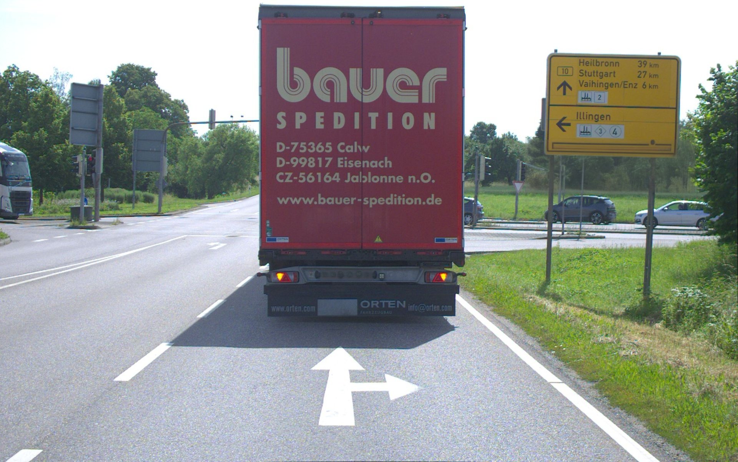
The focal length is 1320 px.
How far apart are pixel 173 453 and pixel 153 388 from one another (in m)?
2.75

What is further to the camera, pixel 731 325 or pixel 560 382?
pixel 731 325

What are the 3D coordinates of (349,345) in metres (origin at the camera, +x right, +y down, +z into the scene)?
(-0.19, 1.26, 14.03)

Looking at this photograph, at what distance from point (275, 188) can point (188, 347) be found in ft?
10.0

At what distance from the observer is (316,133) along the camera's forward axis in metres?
16.1

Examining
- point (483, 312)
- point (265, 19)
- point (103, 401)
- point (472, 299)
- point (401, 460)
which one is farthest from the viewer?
point (472, 299)

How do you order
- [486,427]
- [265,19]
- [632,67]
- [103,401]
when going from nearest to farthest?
[486,427] < [103,401] < [265,19] < [632,67]

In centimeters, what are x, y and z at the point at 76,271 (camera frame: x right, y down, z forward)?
(-585, 91, 2658)

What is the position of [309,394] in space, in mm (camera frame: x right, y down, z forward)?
(-447, 1323, 10424)

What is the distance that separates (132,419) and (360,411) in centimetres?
166

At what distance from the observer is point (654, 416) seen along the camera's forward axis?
966cm

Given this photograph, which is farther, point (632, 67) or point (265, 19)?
point (632, 67)

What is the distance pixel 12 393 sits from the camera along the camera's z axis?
1025 cm

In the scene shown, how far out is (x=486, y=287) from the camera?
23.1 meters

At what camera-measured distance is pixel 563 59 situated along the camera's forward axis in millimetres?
25045

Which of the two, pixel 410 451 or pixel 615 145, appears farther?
pixel 615 145

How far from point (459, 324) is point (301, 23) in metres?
4.22

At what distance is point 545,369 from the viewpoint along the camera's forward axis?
12.3 meters

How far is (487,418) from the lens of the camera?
947 cm

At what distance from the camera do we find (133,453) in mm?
7855

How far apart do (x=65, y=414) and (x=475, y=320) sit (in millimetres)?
8646

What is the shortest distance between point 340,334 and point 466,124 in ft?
9.63

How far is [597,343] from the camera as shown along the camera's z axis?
13.9m
